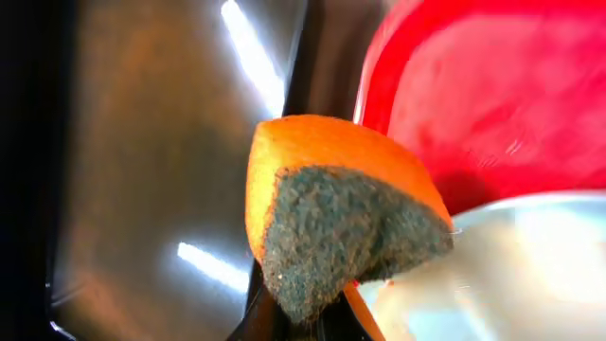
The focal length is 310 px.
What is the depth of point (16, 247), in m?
0.207
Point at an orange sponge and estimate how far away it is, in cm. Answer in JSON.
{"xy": [330, 213], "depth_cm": 6.4}
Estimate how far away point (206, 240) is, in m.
0.179
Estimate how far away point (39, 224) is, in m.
0.217
